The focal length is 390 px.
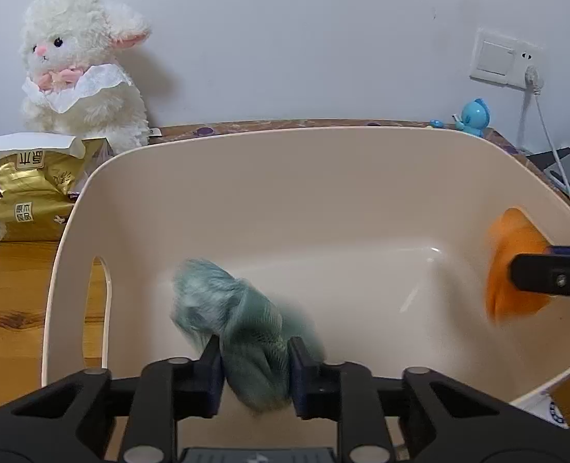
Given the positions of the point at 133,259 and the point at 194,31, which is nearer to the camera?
the point at 133,259

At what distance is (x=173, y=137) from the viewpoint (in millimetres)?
485

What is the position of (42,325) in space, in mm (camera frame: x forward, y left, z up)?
(249, 187, -71)

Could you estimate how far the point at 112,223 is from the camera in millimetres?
221

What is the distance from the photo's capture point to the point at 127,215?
0.772 ft

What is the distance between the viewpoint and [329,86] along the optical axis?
522mm

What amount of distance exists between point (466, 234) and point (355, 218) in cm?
10.0

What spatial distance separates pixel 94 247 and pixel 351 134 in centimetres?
18.0

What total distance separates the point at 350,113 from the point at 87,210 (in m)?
0.450

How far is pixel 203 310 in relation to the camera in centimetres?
13.0

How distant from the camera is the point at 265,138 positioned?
0.245 metres

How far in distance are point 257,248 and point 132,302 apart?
0.343 feet

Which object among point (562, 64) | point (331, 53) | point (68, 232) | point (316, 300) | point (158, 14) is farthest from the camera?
point (562, 64)

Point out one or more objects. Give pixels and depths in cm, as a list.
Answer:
- beige bin (257,135): 24.3 cm
- gold packet (20,204): 29.5 cm
- white plush lamb (81,70): 33.8 cm
- green scrunchie (236,324): 12.6 cm

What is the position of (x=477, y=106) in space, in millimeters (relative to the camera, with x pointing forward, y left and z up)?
(500, -288, 187)

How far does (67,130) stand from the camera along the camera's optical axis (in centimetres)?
34.6

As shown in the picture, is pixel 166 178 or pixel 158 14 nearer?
pixel 166 178

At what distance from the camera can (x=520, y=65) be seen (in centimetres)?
53.2
